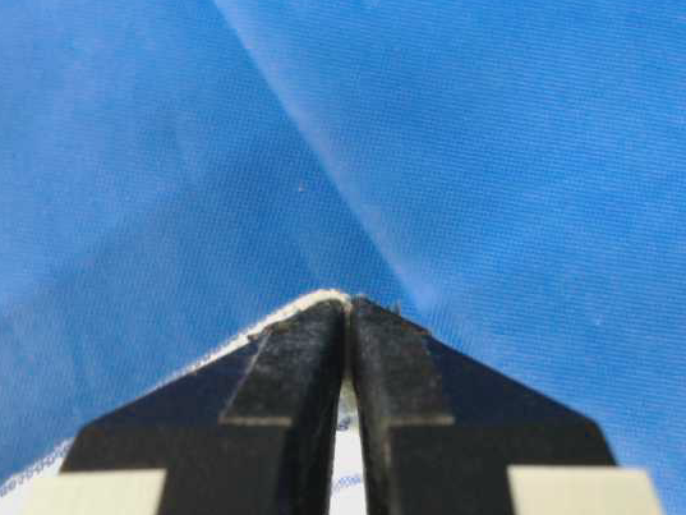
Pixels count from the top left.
Query: In three-dimensional space, how far apart are the surface at <24, 95> and the surface at <473, 215> (metres)? Format: JSON
Result: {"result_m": 0.132}
Query: Can you see whether the surface at <280, 467> or the surface at <24, 95> is farther from the camera? Format: JSON
Result: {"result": "surface at <24, 95>"}
Query: How far into the scene is the surface at <465, 431>, counting from the camera (metres)? Format: JSON
Result: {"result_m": 0.085}
Query: What distance separates the surface at <465, 431> from the surface at <380, 279> (metres)? Format: JSON
Result: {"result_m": 0.153}
Query: Quick one: depth of the surface at <44, 179> (metres)? Format: JSON
Result: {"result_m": 0.235}
